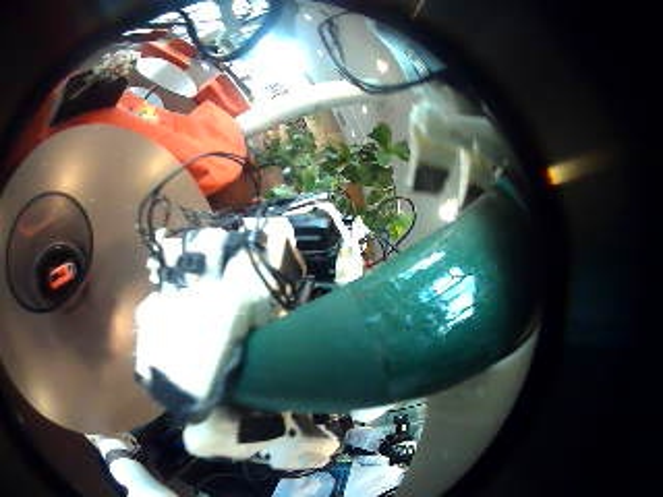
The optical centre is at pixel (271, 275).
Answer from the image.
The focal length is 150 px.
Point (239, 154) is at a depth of 1.71 m.
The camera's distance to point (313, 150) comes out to 1.72 m.
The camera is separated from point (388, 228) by 1.53 m.
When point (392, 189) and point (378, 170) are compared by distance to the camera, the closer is point (378, 170).
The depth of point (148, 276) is 0.36 m.
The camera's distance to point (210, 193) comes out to 1.41 m.
